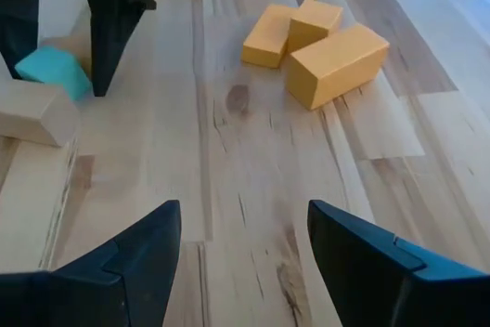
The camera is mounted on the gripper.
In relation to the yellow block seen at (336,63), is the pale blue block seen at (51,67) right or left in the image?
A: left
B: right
A: left
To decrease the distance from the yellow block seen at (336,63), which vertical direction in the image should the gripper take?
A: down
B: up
B: up
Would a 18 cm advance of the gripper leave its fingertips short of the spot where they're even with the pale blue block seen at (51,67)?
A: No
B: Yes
A: No
